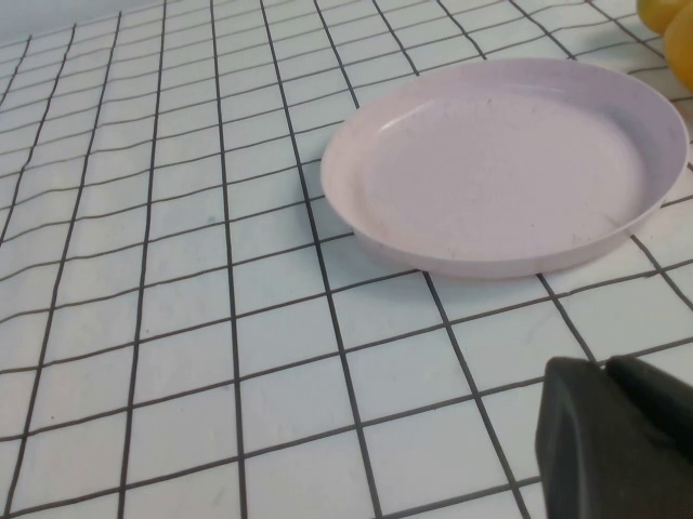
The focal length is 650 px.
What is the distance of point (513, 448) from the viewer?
0.799ft

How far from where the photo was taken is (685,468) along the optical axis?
2.95 inches

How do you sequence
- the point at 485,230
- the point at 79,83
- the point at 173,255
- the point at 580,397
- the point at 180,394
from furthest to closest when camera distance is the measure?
1. the point at 79,83
2. the point at 173,255
3. the point at 485,230
4. the point at 180,394
5. the point at 580,397

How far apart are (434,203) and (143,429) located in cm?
18.4

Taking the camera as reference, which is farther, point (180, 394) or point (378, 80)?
point (378, 80)

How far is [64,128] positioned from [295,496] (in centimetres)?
38.7

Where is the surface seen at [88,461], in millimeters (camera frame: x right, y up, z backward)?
(-108, -82, -279)

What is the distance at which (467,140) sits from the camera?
1.271 feet

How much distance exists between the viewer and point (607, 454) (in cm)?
7.7

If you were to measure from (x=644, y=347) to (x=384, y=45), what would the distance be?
0.334 metres

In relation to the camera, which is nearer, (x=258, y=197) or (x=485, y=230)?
(x=485, y=230)

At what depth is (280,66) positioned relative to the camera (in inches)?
20.60

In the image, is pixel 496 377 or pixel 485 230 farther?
pixel 485 230

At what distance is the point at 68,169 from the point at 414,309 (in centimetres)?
29.3

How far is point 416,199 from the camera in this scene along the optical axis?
358 millimetres

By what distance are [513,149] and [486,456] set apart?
0.633ft

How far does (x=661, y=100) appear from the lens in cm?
34.7

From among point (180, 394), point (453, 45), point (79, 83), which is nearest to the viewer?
point (180, 394)

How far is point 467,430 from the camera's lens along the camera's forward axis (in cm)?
25.3

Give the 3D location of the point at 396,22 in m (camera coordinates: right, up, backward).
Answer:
(0.044, 0.203, -0.539)

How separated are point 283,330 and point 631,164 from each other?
0.651 feet

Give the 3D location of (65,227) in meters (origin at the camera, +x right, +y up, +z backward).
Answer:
(-0.173, 0.026, -0.412)

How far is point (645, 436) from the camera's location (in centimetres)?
8.3
